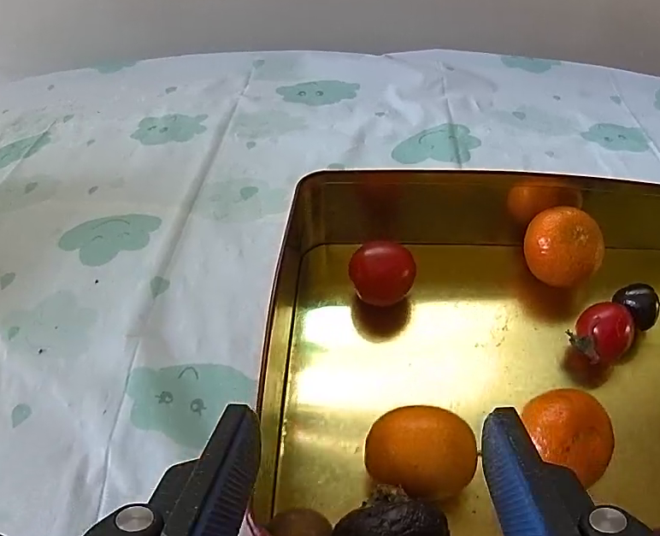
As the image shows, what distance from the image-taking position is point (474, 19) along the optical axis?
55.0 cm

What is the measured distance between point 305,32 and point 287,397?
1.634 feet

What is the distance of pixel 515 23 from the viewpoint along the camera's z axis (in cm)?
54.6

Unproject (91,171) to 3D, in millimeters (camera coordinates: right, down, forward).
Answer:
(-179, -72, 361)

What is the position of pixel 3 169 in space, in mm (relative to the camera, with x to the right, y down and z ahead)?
(-278, -84, 379)

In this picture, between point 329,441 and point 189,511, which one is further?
point 329,441

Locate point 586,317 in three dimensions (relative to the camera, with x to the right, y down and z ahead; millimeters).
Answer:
(117, 23, 220)

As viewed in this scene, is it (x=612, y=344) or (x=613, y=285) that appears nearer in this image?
(x=612, y=344)

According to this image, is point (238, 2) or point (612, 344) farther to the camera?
point (238, 2)

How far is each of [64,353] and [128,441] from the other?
68mm

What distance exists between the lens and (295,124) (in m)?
0.39

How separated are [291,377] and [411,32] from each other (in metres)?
0.49

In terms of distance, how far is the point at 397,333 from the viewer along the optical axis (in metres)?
0.24

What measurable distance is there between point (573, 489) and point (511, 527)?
0.052ft

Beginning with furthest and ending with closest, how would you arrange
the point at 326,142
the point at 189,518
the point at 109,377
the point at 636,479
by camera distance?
the point at 326,142 > the point at 109,377 > the point at 636,479 > the point at 189,518

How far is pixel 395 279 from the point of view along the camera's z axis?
0.24m

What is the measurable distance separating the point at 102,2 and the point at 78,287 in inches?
19.27

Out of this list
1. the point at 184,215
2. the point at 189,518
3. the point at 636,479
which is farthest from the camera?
the point at 184,215

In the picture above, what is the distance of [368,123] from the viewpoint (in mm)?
382

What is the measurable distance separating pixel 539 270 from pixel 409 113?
0.625 ft

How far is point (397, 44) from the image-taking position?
23.03 inches

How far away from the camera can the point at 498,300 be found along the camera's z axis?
0.838 ft

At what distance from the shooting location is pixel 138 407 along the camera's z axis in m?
0.22
